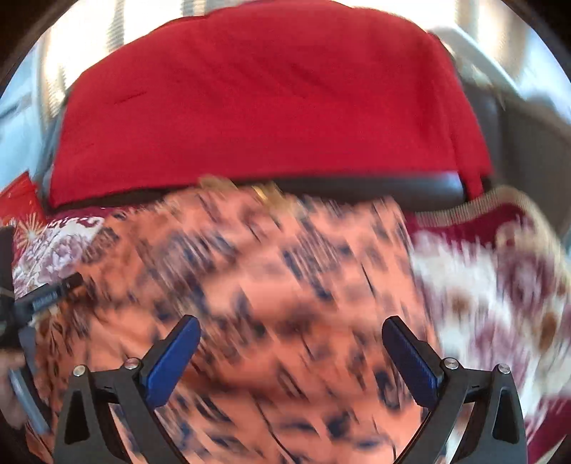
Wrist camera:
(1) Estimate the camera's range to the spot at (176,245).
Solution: The depth is 22.7 centimeters.
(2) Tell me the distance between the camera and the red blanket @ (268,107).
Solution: 35.0 centimeters.
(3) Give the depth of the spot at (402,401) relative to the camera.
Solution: I'd estimate 12.9 centimeters.
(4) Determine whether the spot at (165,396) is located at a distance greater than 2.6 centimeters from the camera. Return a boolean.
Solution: true
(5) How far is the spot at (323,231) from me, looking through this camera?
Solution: That's 25.2 centimeters.
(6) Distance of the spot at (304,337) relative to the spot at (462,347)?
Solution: Close to 16.8 centimeters.
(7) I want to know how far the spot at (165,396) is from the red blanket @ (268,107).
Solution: Close to 43.3 centimeters.
